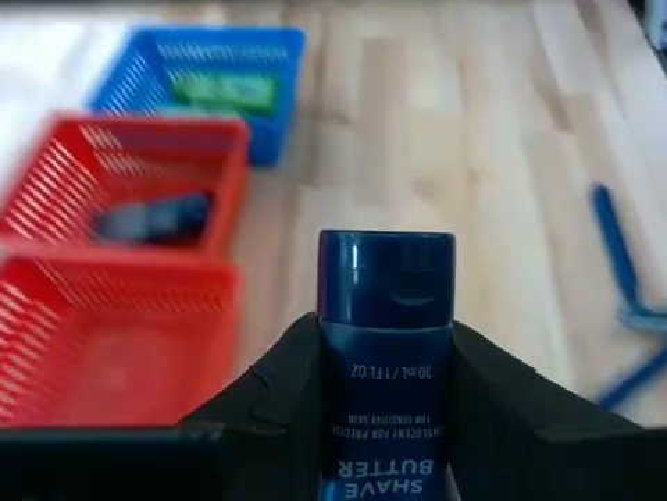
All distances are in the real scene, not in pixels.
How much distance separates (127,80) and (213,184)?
120 mm

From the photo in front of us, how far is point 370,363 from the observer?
82mm

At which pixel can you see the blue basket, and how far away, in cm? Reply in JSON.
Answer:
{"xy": [202, 84], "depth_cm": 38.8}

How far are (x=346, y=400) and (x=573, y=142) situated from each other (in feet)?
1.17

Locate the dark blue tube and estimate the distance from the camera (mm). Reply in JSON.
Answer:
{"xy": [384, 327], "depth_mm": 82}

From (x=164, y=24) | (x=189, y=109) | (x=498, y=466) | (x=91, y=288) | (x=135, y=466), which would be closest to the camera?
(x=135, y=466)

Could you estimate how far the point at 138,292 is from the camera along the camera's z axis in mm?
288

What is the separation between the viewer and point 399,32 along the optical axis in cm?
45.4

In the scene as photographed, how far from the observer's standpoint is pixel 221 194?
27.9cm

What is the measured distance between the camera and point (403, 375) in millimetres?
82

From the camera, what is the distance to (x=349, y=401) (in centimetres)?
8.3

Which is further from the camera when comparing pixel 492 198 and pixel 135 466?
pixel 492 198

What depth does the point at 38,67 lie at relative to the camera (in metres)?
0.46

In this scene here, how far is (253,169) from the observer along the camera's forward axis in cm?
36.7

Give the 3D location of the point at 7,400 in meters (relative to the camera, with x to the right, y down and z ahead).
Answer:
(-0.194, 0.089, 0.265)

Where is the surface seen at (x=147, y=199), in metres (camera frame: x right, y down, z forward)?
(-0.145, -0.039, 0.352)

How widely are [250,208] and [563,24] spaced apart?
0.36 m

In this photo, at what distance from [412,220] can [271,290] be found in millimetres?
113

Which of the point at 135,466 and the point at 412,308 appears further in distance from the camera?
the point at 412,308
